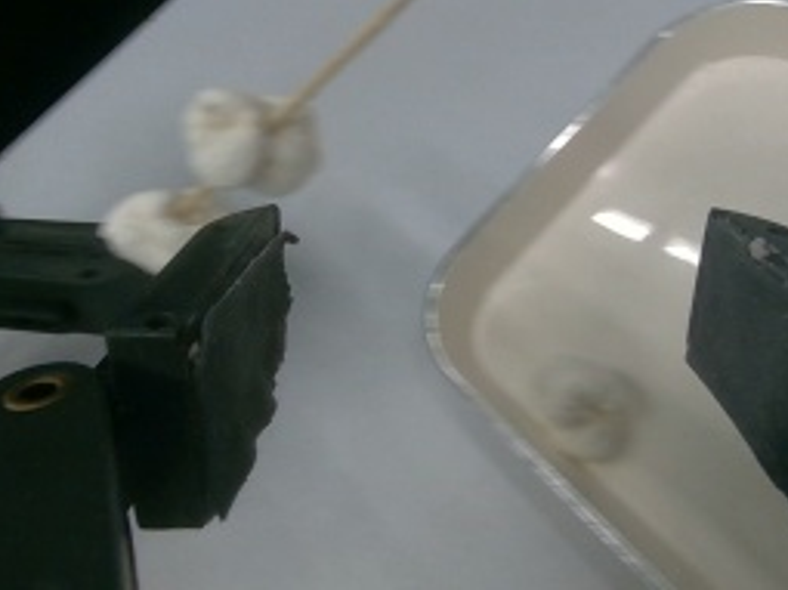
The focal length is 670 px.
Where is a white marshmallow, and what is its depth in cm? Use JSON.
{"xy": [579, 390], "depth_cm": 18.0}
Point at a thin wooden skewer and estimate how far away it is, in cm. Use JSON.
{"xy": [387, 10], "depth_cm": 30.4}
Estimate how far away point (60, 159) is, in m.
0.384
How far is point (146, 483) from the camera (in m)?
0.070
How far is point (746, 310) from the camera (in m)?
0.087
